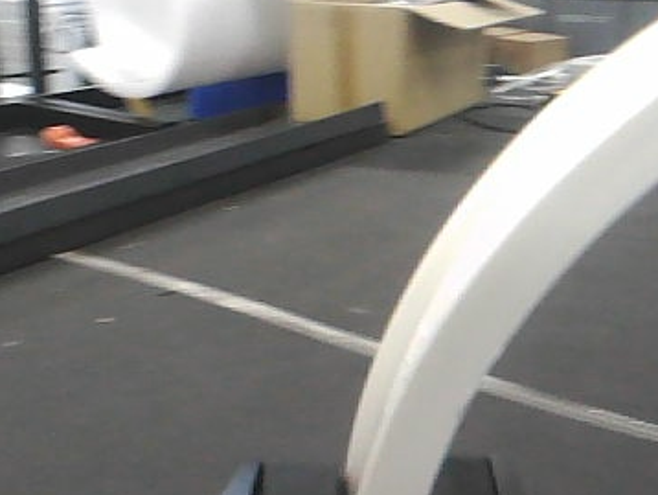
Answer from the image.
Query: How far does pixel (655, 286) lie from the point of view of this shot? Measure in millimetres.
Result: 1055 millimetres
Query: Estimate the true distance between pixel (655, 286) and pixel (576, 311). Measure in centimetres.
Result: 13 centimetres
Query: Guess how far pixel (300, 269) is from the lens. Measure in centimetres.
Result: 116 centimetres
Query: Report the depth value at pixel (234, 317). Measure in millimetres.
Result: 1022 millimetres
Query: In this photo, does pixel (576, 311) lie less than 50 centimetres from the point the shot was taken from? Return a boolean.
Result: false
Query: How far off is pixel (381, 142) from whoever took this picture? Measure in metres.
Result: 1.79 metres
